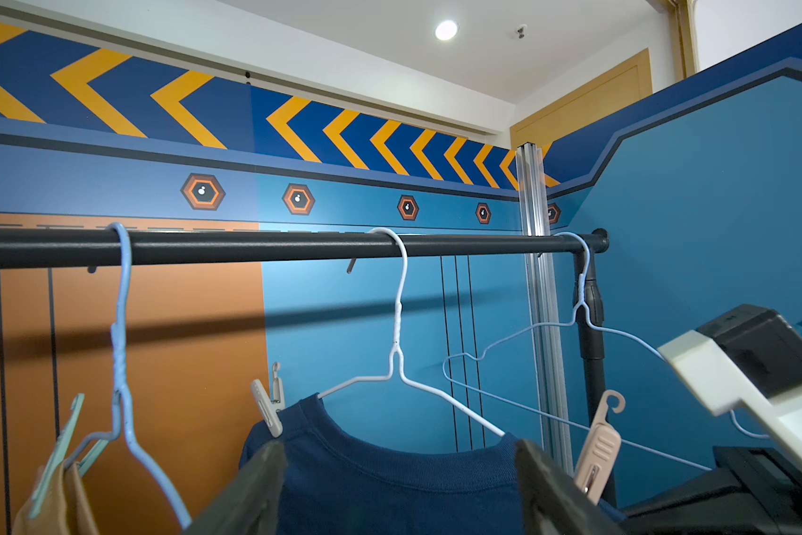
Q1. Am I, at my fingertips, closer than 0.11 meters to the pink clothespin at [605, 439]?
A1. nope

